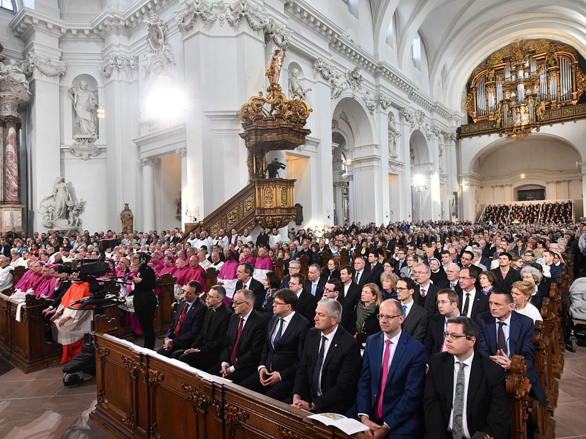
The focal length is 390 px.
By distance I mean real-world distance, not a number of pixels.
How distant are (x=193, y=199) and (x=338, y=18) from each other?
10661mm

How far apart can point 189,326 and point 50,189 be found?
47.4ft

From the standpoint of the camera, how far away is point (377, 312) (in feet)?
13.5

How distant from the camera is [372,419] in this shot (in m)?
2.65

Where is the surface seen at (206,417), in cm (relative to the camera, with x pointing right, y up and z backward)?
(-60, -138, -268)

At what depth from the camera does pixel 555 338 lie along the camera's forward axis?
13.9 ft

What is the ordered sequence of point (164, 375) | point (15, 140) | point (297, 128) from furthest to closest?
point (15, 140) → point (297, 128) → point (164, 375)

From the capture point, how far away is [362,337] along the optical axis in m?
3.90

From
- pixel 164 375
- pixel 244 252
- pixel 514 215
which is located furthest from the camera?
pixel 514 215

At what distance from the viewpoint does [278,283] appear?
16.6 feet

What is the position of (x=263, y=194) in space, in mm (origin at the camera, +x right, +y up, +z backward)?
(-859, 717, -11234)

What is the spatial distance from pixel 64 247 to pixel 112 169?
5989mm

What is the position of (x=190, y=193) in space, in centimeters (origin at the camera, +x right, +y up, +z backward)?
(-340, 85, -1284)

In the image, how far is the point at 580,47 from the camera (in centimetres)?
2542

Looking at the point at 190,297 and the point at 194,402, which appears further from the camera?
the point at 190,297

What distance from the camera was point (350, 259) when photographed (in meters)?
9.84

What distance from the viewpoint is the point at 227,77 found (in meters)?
12.5

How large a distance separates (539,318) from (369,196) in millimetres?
16573

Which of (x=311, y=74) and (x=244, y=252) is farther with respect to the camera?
(x=311, y=74)

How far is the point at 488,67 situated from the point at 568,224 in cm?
1407

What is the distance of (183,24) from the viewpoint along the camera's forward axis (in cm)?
1249

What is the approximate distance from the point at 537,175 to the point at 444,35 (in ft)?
47.6

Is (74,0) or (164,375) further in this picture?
(74,0)
